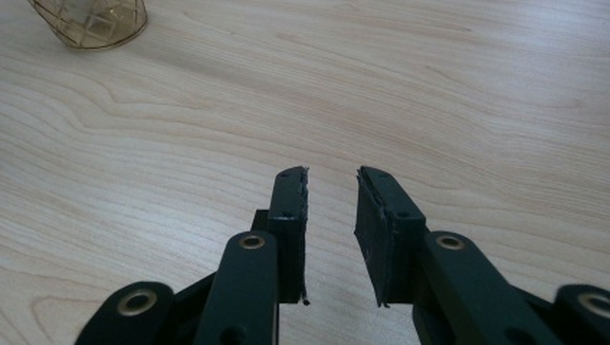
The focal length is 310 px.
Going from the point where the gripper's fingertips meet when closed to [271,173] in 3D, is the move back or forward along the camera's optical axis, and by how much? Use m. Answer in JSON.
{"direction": "forward", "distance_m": 0.063}

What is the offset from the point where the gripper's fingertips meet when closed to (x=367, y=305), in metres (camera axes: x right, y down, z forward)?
(0.019, 0.051, 0.023)

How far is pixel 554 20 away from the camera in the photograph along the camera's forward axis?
24.8 centimetres

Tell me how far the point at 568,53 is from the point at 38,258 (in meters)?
0.354

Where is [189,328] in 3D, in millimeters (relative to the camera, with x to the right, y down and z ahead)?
(-23, 31, 62)

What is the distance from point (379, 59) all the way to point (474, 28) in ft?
0.288

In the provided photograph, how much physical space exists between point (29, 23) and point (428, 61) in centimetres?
33.2

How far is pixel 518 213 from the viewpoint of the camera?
6.19 inches

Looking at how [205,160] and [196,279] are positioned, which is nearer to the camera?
[196,279]

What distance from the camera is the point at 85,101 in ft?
0.695

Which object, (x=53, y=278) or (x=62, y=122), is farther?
(x=62, y=122)

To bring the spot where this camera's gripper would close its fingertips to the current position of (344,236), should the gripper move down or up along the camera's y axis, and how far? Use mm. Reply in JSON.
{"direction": "down", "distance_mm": 25}

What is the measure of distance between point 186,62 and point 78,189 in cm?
11.5

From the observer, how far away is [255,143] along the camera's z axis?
187mm

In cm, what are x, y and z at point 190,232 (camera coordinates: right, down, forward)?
(-5.7, 3.0, 15.7)

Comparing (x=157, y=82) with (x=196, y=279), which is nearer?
(x=196, y=279)

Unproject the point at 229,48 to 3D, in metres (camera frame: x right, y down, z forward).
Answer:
(-0.058, -0.095, 0.239)

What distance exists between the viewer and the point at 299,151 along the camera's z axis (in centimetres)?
18.3

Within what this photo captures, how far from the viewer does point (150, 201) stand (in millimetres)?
167

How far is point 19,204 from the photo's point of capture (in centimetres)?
16.8

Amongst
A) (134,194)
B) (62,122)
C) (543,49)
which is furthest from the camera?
(543,49)

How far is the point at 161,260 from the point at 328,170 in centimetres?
9.6

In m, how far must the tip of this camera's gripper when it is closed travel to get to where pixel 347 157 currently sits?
0.071

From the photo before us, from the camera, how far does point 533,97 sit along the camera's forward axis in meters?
0.202

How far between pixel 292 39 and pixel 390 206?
20.2 cm

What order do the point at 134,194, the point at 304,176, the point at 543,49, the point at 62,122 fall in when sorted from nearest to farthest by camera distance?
the point at 304,176, the point at 134,194, the point at 62,122, the point at 543,49

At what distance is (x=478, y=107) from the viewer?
198 millimetres
